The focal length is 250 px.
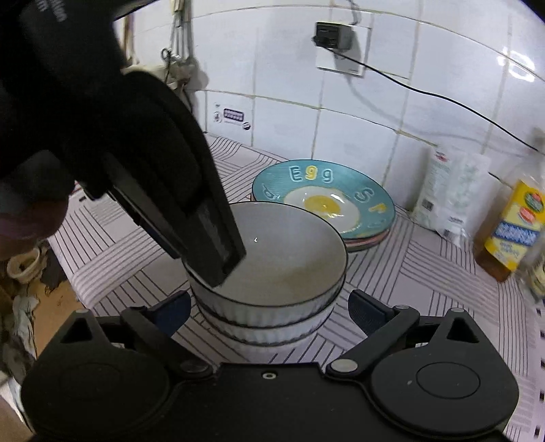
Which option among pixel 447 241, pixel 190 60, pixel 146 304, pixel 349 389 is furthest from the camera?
pixel 190 60

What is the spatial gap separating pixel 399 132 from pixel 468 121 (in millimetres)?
122

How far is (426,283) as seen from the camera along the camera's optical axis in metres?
0.274

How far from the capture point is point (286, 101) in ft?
1.403

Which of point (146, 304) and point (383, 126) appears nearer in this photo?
point (146, 304)

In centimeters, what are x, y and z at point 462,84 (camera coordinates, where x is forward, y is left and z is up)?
(23.5, -27.8, 22.2)

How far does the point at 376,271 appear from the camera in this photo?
284mm

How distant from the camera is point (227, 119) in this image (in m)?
0.530

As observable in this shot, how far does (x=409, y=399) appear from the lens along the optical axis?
40 mm

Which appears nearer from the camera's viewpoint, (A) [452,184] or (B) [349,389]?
(B) [349,389]

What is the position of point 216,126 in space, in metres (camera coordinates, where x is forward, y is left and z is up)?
(0.561, 0.132, 0.267)

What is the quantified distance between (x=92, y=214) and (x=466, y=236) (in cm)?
63.2

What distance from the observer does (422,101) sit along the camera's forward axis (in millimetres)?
293

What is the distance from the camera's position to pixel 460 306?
0.245 metres

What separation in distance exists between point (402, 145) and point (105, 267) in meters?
0.467

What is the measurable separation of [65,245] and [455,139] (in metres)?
0.604

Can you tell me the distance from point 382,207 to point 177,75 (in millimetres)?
505

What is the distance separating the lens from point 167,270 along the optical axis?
269mm

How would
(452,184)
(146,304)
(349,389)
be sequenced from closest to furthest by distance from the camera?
(349,389)
(146,304)
(452,184)

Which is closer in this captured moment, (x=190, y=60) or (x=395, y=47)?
(x=395, y=47)

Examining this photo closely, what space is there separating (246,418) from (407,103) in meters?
0.421

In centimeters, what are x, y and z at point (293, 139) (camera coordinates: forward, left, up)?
(46.9, -4.4, 19.0)

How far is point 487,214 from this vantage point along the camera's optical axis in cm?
30.9
